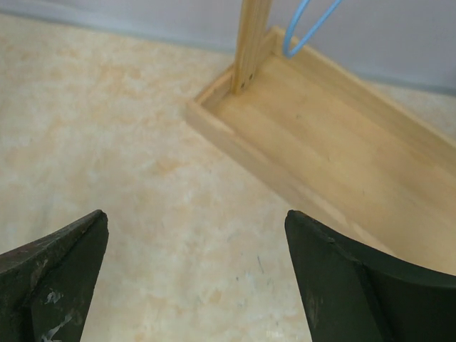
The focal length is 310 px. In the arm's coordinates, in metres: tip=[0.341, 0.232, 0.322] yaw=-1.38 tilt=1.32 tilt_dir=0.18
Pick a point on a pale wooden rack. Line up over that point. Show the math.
Pale wooden rack: at (365, 169)
Spot straight below the gripper: (195, 284)
Error right in the image ≈ 0.273 m
Error up in the image ≈ 0.175 m
Image right, in the arm's axes = (cos(yaw), sin(yaw)) = (cos(-1.38), sin(-1.38)) = (0.190, -0.982)
Image up, in the arm's axes = (-sin(yaw), cos(yaw)) = (0.982, 0.190)
Move = error right × image right + error up × image up = 0.273 × (0.190, -0.982) + 0.175 × (0.982, 0.190) = (0.224, -0.235) m
Goal = tip + move = (0.341, 0.232) + (0.224, -0.235) = (0.565, -0.003) m
Distance to move = √(0.224² + (-0.235)²) = 0.325 m
Already lined up (within 0.02 m)? 0.325 ≥ 0.02, so no
